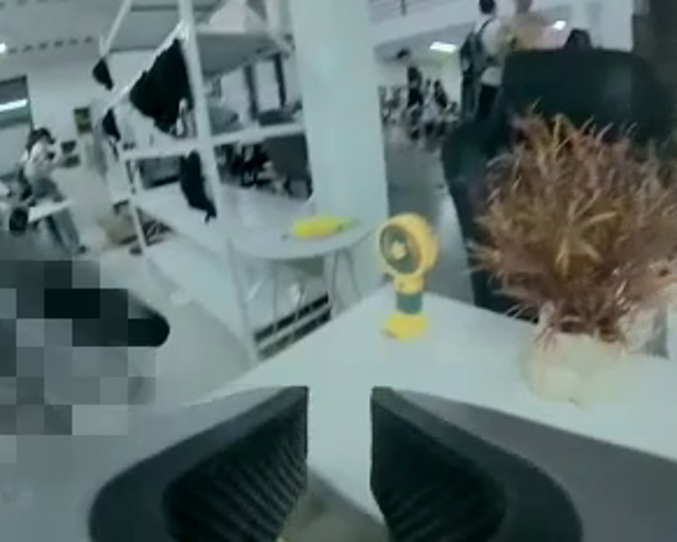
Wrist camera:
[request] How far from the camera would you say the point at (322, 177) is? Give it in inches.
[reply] Close to 56.3 in.
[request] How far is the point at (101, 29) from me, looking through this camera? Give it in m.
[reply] Looks like 3.558 m.
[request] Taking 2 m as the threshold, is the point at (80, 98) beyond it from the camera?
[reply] Yes.
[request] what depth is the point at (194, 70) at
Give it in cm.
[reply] Around 103.9 cm.
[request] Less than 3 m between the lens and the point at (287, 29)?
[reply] Yes.
